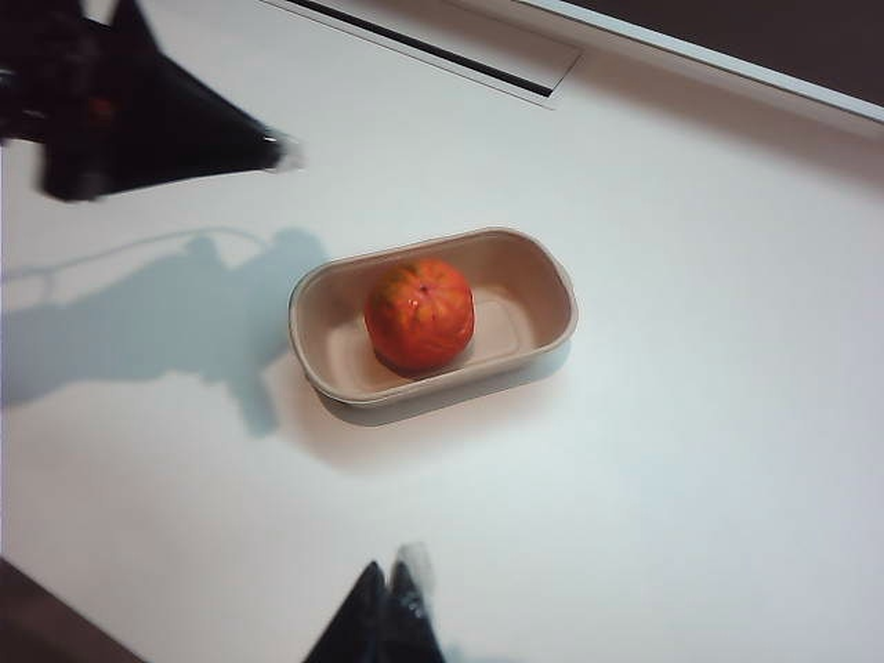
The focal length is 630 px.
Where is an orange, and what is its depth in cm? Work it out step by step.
Location: (417, 314)
Edges: (366, 331), (474, 302)
Span in pixels = sqrt((474 - 366)**2 + (331 - 302)**2) = 112 px
Real span ~ 7.4 cm
Depth = focal length * real span / span in pixels = 630 * 7.4 / 112 = 41.6 cm
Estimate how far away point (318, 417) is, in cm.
42.4
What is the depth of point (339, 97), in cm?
61.5
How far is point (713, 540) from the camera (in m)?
0.390
